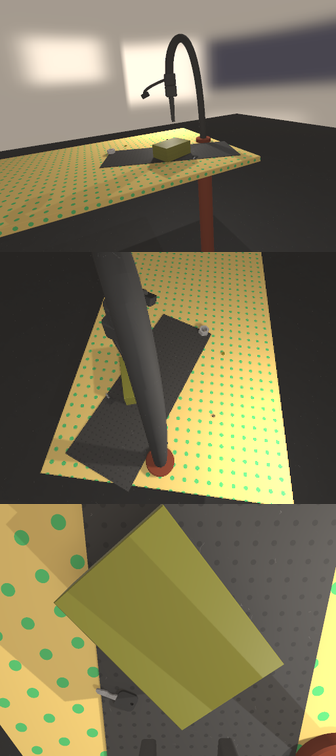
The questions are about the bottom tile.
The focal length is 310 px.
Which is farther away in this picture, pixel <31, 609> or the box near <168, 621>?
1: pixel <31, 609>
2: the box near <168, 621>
1
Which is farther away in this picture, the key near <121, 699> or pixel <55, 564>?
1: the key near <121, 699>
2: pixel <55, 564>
1
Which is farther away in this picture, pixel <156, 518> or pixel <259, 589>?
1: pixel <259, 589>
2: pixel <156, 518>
1
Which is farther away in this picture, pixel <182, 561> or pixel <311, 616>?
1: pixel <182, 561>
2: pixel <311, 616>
2
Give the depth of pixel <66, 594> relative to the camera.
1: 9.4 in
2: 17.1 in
1
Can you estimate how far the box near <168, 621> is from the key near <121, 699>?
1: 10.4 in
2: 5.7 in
2
